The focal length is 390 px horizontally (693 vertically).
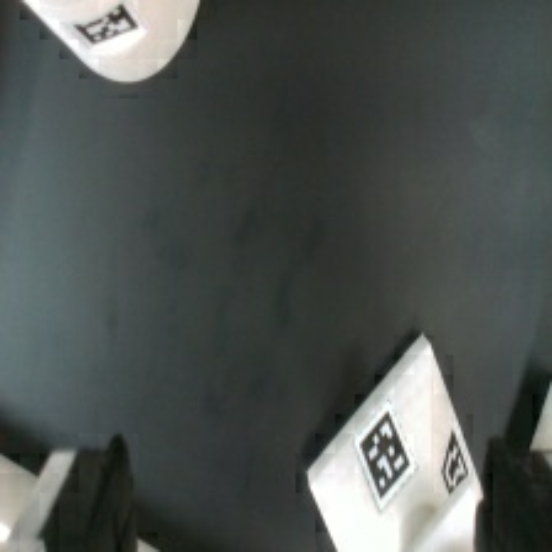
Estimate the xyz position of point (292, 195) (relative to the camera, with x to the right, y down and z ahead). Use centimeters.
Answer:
(0.7, -2.4, 22.3)

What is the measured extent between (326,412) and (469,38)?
5.78 inches

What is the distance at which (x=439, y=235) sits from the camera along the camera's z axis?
232mm

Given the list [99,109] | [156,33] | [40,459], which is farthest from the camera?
[40,459]

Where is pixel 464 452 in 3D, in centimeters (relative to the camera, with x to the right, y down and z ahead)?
(11.2, 6.2, 23.8)

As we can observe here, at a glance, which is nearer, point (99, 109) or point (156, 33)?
point (156, 33)

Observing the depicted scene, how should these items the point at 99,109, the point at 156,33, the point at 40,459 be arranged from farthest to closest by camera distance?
the point at 40,459 > the point at 99,109 > the point at 156,33

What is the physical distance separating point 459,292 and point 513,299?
1.38 inches

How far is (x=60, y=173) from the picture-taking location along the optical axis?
21.1cm

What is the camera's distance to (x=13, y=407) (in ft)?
0.74

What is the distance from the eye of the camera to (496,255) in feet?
0.78

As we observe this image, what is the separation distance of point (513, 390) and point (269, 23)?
0.20 metres

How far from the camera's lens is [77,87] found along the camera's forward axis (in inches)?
8.14

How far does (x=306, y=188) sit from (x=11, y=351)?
0.17 metres

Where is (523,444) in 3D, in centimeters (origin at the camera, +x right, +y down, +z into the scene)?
(15.8, 6.3, 25.3)

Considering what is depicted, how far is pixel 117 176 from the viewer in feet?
0.70

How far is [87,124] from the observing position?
209mm

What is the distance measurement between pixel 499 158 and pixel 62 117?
0.24 metres

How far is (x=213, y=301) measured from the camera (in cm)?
22.6

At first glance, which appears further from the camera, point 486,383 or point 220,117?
point 486,383

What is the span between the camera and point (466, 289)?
0.780ft

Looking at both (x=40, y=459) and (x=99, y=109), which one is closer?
(x=99, y=109)

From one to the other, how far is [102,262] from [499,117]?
0.23m
